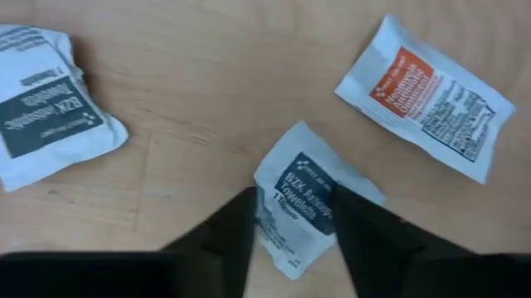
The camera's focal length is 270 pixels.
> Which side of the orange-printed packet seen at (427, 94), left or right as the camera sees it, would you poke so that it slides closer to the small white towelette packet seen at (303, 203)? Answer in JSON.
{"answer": "right"}
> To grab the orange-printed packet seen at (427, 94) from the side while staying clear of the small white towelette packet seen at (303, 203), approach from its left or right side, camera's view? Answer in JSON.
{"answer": "right"}
